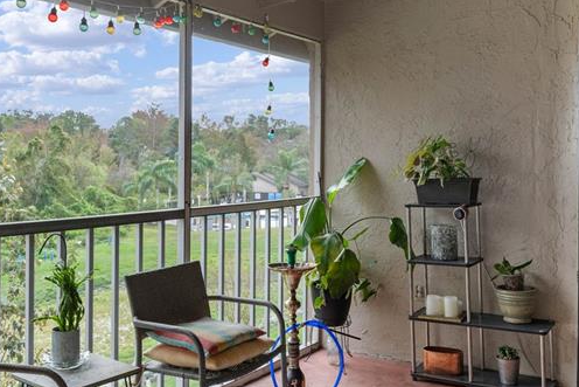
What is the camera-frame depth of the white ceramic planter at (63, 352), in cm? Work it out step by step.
Edges: (65, 331), (65, 369)
True span parallel to the image plane: about 13.9 cm
Apparent span = 369 - 331 = 38 px
Focal length: about 630 px
Depth = focal length * true span / apparent span = 630 * 13.9 / 38 = 230.4 cm
